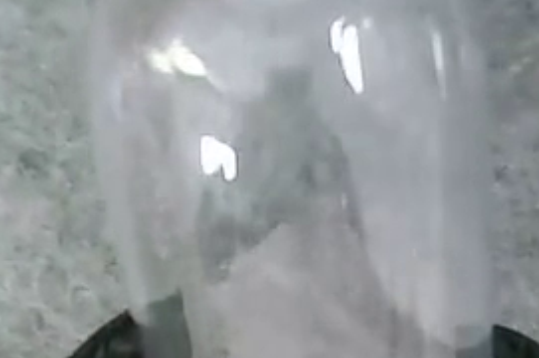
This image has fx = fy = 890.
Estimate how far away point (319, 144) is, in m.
0.126
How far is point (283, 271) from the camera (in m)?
0.134
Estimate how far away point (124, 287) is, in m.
0.153
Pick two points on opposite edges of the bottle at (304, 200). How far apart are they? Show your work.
Actual size ≈ 5.9 cm
Opposite edges: (108, 208), (486, 193)
Size in the image = √((486 - 108)² + (208 - 193)²) = 378 px
